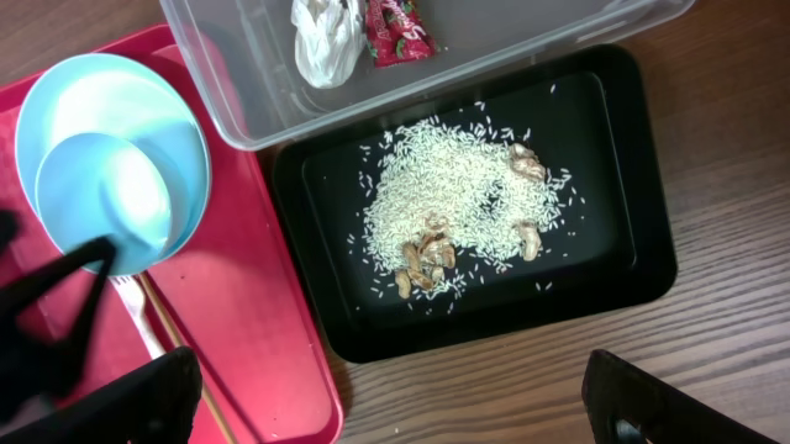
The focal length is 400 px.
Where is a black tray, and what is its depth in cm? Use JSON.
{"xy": [590, 139], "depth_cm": 30.9}
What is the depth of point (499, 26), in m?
0.299
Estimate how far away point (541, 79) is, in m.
0.303
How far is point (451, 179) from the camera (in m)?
0.326
